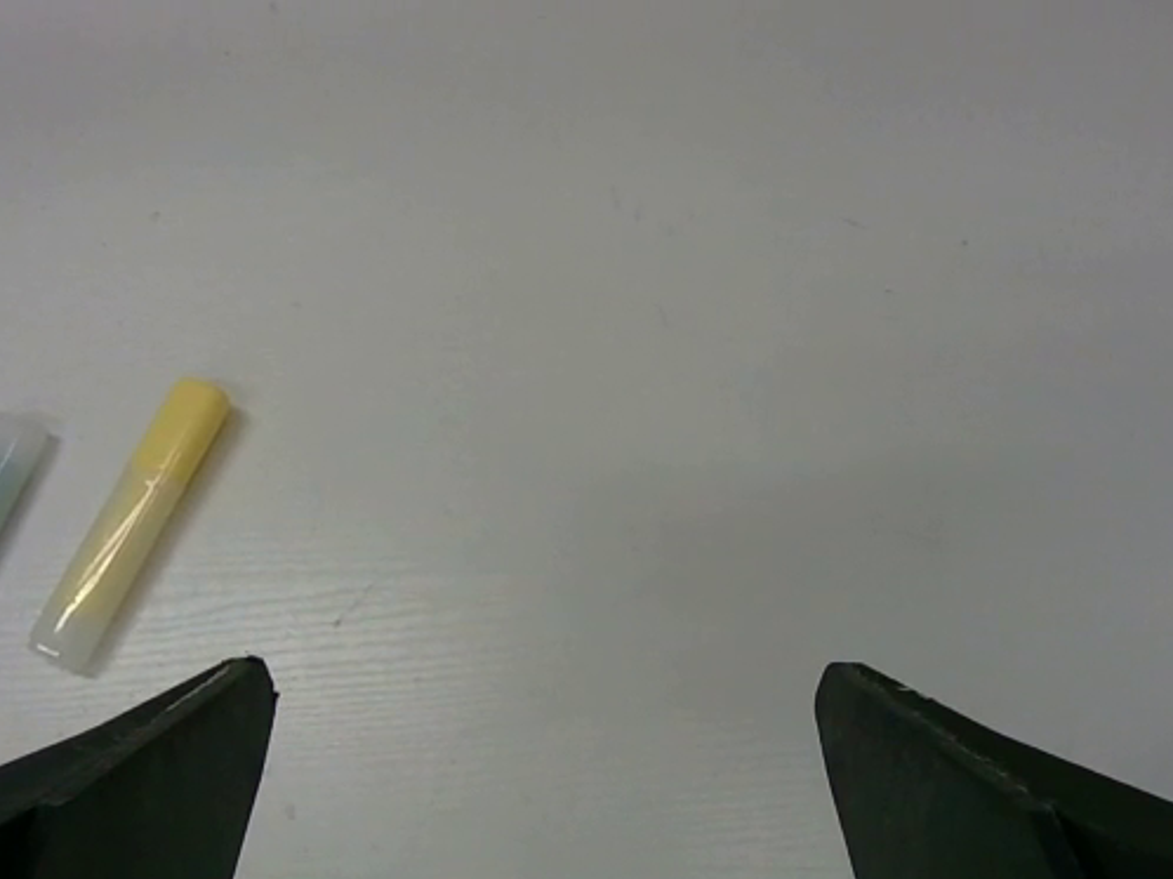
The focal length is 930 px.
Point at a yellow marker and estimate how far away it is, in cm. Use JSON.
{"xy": [133, 526], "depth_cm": 33.9}
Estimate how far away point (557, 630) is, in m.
0.329
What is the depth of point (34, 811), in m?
0.086
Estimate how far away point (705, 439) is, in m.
0.352
